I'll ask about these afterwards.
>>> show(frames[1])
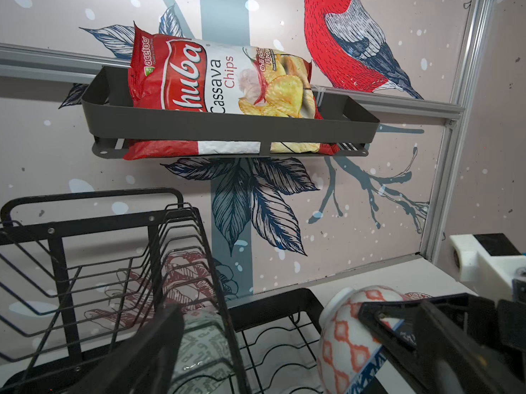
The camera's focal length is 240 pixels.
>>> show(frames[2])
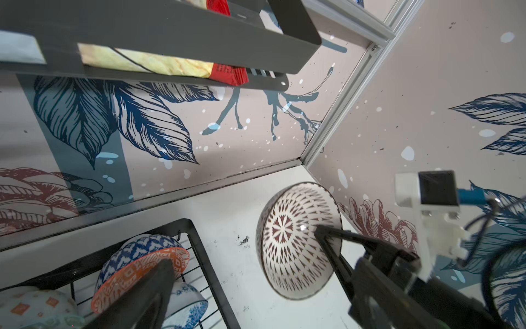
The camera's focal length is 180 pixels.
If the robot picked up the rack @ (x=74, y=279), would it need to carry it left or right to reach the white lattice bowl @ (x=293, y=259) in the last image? right
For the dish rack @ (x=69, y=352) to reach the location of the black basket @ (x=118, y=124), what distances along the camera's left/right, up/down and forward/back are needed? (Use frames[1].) 99mm to the right, 260mm up, 48mm back
